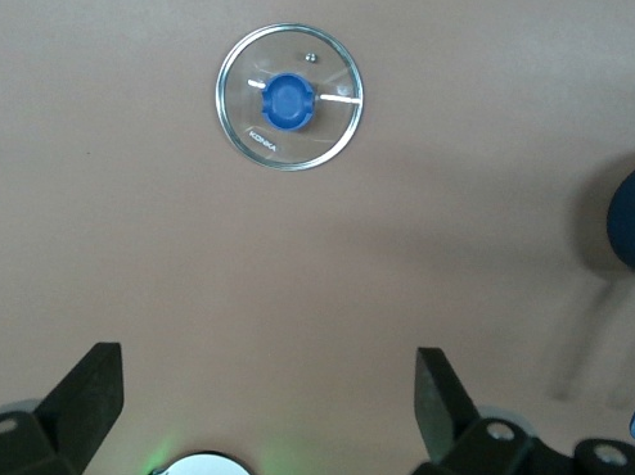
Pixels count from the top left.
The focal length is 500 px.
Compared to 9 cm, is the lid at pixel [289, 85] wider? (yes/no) yes
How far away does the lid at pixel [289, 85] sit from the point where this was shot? about 52.9 cm
